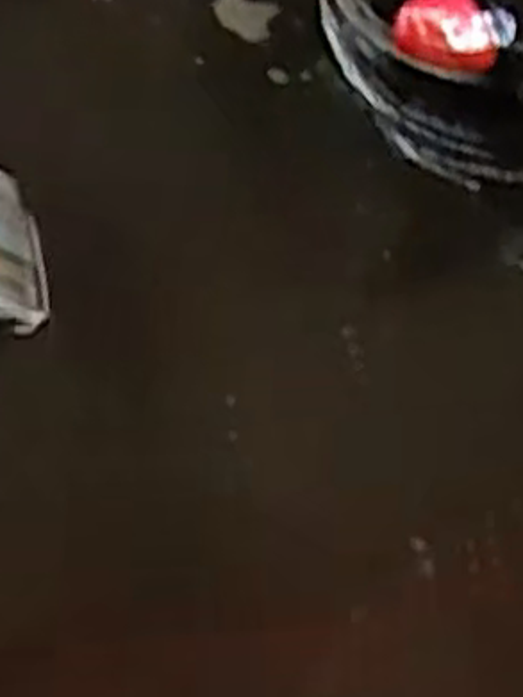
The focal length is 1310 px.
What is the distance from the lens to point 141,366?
1.361ft

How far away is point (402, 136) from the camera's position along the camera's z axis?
424 millimetres

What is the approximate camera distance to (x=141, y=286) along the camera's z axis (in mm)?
435

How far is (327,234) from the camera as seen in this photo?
425mm

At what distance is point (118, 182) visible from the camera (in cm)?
45.2

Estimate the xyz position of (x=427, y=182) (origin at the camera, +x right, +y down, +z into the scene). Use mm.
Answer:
(54, -54, 422)

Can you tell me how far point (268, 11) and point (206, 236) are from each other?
0.082 meters

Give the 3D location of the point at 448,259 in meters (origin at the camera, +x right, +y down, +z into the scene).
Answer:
(0.060, -0.028, 0.413)

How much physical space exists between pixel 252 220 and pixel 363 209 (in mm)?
37

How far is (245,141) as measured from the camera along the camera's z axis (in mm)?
443

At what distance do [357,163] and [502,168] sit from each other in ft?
0.166

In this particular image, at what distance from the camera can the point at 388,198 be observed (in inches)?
16.71

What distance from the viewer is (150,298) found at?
1.417 feet

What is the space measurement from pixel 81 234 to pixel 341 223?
9.1 centimetres

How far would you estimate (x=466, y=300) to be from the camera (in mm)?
408

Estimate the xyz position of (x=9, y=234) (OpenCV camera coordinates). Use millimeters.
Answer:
(-75, -34, 396)

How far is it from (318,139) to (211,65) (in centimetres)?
4.6
